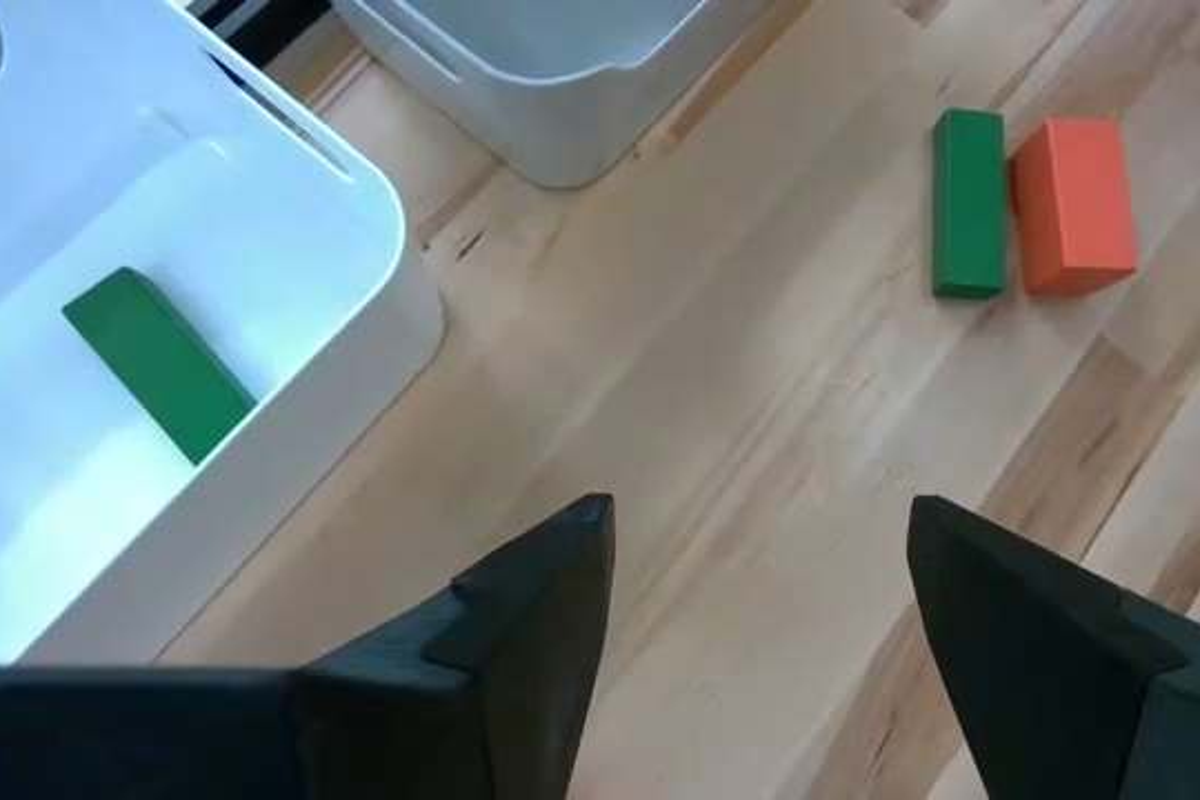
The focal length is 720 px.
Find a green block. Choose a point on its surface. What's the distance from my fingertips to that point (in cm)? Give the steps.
Where the fingertips would meet: at (775, 531), depth ≈ 11.0 cm
Green block: at (156, 363), depth ≈ 23.5 cm
Ahead = object depth - fingertip depth = 23.5 - 11.0 = 12.5 cm
Right of the fingertips ≈ -19.3 cm
Down from the fingertips ≈ -3.3 cm
Total distance = √(ahead² + right² + down²) = √(12.5² + (-19.3)² + (-3.3)²) = 23.2 cm
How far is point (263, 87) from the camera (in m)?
0.19
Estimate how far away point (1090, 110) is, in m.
0.30
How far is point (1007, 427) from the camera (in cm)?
27.2
